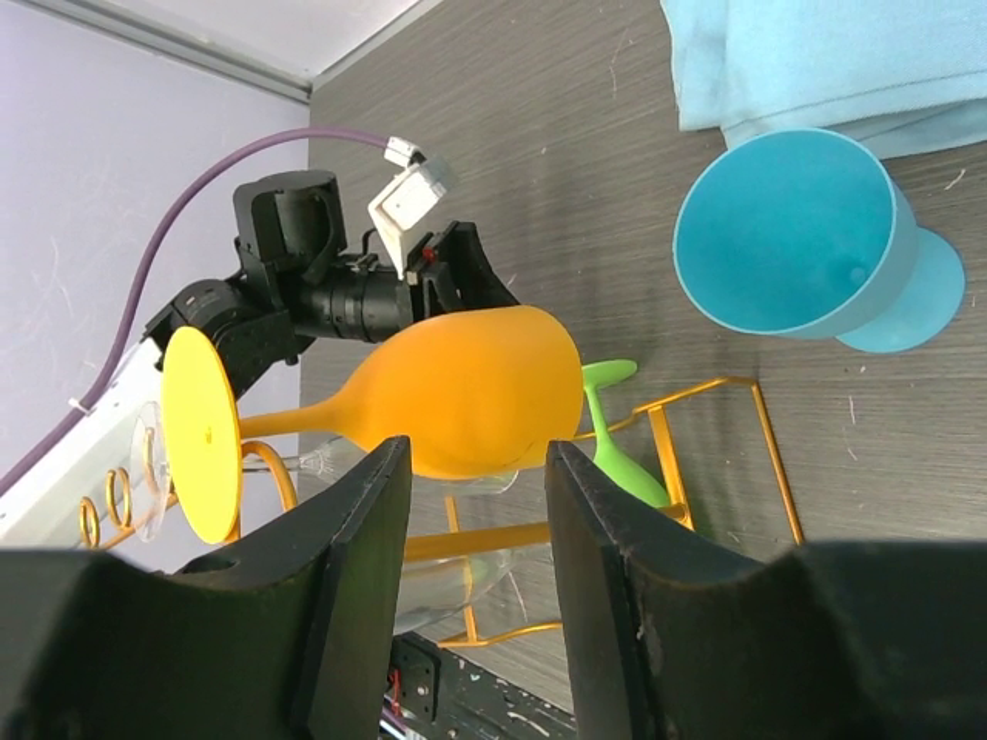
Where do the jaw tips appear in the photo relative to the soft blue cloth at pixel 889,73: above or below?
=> below
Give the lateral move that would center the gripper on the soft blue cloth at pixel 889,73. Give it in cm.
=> 21.1 centimetres right
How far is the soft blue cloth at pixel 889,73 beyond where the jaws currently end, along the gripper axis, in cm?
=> approx. 23.7 centimetres
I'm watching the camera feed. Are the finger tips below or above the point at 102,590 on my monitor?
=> above
